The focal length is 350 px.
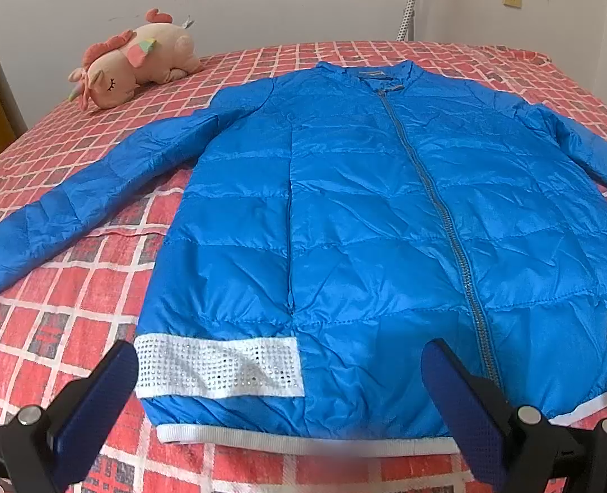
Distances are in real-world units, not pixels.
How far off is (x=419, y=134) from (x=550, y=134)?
210 millimetres

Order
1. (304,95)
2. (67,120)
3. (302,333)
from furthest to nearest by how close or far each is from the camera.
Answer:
(67,120)
(304,95)
(302,333)

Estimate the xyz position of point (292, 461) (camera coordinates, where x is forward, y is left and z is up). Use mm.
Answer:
(163, 5, -118)

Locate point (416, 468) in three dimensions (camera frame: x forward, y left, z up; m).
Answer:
(0.154, -0.064, -0.122)

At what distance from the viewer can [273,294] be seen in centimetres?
22.6

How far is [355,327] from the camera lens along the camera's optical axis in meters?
0.206

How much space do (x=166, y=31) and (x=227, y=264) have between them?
679 mm

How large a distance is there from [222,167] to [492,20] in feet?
4.344

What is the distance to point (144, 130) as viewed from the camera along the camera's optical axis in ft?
1.359

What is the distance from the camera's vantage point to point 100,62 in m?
0.545

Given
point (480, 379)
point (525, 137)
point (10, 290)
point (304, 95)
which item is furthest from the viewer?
point (304, 95)

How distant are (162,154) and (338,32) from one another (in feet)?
3.469

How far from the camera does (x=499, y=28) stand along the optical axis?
0.995m

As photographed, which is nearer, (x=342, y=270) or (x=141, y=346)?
(x=141, y=346)

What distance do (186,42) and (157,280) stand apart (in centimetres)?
68.4

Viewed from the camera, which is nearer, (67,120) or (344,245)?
(344,245)

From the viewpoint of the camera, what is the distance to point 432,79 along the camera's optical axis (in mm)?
501

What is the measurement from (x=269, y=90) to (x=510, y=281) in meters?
0.422

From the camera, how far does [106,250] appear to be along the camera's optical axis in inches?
11.50

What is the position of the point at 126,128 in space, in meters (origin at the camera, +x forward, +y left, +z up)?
(0.509, 0.299, 0.203)

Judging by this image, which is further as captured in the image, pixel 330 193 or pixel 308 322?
pixel 330 193

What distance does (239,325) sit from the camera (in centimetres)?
20.9

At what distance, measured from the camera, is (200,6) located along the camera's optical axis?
1.015 m
